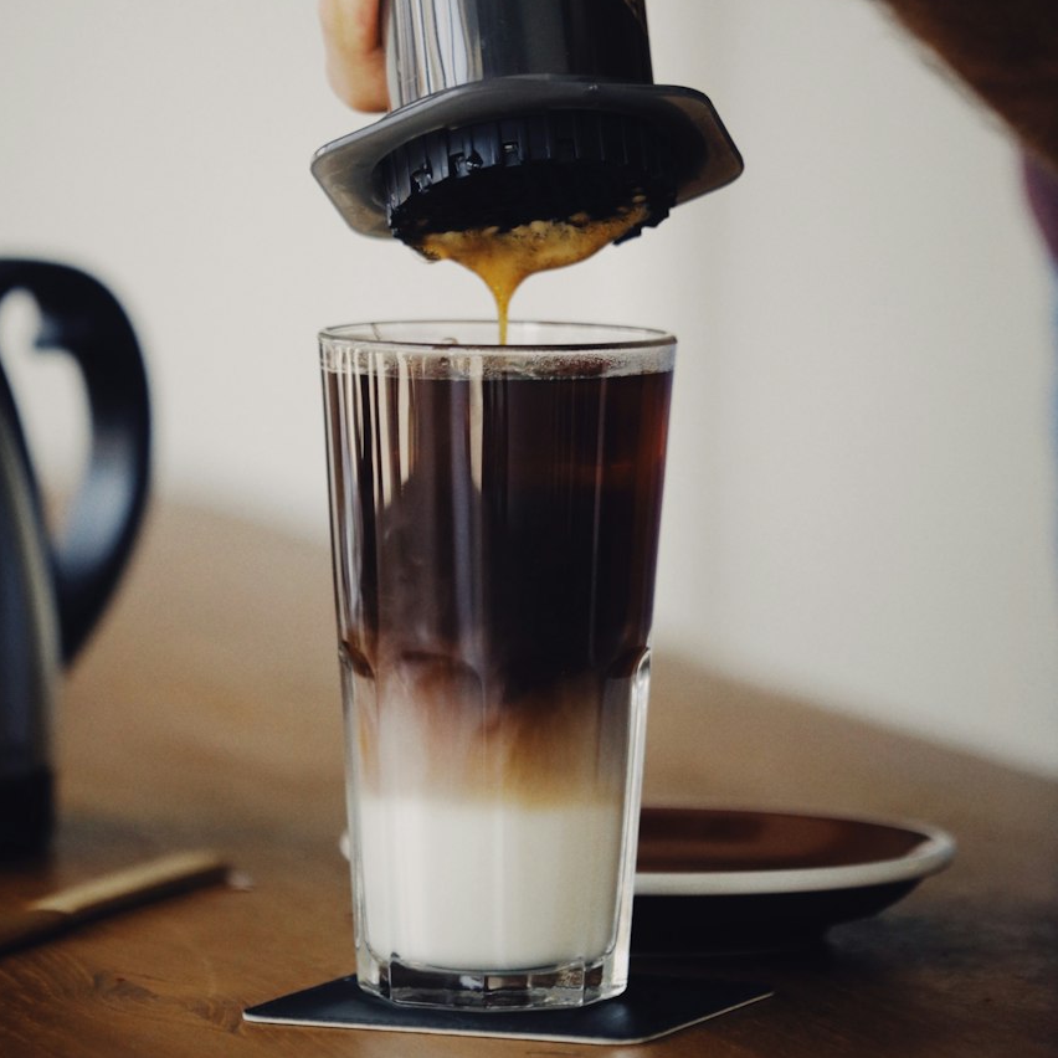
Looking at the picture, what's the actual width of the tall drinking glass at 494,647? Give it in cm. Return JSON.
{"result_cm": 6.9}
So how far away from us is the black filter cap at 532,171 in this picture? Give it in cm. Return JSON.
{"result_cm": 61.9}
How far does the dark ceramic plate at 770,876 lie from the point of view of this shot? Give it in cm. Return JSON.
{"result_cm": 66.5}
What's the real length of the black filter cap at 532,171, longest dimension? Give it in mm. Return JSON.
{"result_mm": 71}
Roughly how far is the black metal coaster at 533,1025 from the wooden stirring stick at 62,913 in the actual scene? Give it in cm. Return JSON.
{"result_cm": 14.4}
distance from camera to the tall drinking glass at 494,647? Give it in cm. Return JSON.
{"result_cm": 64.1}
